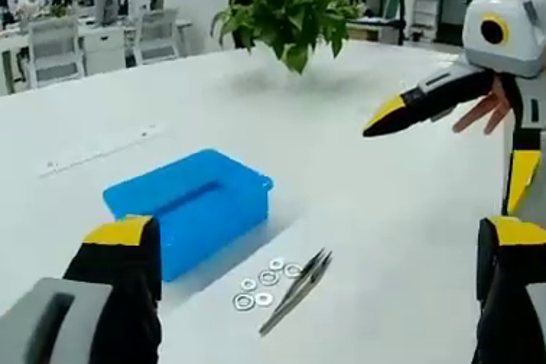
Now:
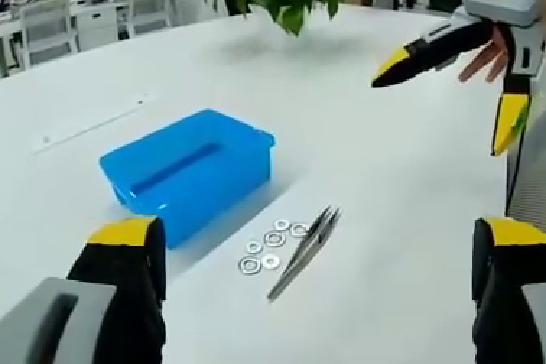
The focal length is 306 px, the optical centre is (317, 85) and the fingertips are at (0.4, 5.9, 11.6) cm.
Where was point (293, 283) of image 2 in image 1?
[284, 319]
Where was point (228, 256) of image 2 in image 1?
[223, 292]
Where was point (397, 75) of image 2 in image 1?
[391, 125]
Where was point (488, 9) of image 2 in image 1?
[493, 59]
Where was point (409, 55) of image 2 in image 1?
[404, 104]
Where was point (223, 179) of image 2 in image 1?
[221, 218]
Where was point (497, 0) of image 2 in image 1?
[503, 49]
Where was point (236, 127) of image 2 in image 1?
[236, 169]
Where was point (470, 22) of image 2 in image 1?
[470, 71]
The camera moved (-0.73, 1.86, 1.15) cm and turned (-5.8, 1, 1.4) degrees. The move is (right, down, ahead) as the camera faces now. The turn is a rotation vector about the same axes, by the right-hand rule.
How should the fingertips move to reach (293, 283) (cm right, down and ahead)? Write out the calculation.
Same point in image 1: (284, 319)
Lens distortion: too large to triangulate
Depth ≈ 20.8 cm
Right of the camera ≈ -1.9 cm
Down from the camera ≈ 15.9 cm
From the fingertips = (right, down, depth) − fingertips = (-1.9, 15.9, 20.8) − (0.4, 5.9, 11.6) = (-2.3, 10.0, 9.2) cm
Between the fingers? no
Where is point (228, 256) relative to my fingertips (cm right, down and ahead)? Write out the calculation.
Same point in image 1: (223, 292)
Lens distortion: too large to triangulate
Depth ≈ 22.8 cm
Right of the camera ≈ -7.7 cm
Down from the camera ≈ 14.9 cm
From the fingertips = (right, down, depth) − fingertips = (-7.7, 14.9, 22.8) − (0.4, 5.9, 11.6) = (-8.1, 9.0, 11.2) cm
Between the fingers? no
